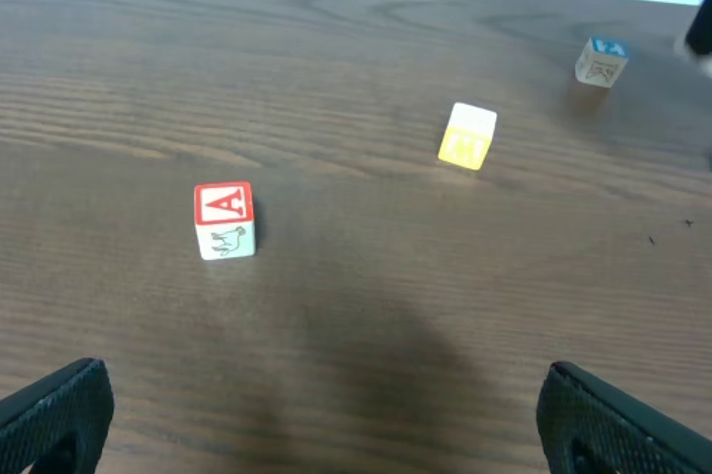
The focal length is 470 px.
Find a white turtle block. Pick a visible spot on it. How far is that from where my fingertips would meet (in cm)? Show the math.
Where the fingertips would meet: pixel (316, 385), depth ≈ 9.5 cm
White turtle block: pixel (603, 56), depth ≈ 39.6 cm
Forward = object depth - fingertip depth = 39.6 - 9.5 = 30.1 cm
Right of the fingertips ≈ 24.3 cm
Down from the fingertips ≈ -17.4 cm
Distance = √(forward² + right² + down²) = √(30.1² + 24.3² + (-17.4)²) = 42.4 cm
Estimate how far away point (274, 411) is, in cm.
21.0
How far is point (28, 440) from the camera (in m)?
0.071
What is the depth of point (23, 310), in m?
0.232
